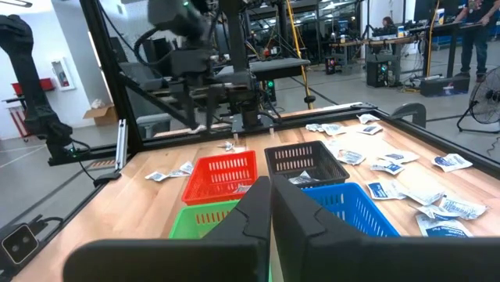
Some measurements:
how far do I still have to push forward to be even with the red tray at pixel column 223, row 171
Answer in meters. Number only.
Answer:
0.352
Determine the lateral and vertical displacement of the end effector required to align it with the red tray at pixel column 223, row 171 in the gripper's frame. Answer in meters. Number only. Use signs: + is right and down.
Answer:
[-0.063, 0.175]
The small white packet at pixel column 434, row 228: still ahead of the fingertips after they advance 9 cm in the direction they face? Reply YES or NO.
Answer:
YES
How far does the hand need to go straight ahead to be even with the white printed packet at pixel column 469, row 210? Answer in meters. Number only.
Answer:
0.184
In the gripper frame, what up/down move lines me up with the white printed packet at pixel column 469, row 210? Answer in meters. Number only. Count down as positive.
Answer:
0.145
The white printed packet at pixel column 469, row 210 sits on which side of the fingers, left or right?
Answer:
right
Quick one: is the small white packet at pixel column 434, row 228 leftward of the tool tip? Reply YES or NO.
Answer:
NO
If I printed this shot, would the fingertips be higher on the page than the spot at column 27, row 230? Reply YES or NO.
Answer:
YES
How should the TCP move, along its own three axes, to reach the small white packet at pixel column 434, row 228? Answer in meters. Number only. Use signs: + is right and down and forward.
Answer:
[0.219, 0.153, 0.158]
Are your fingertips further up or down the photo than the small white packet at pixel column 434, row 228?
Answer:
up
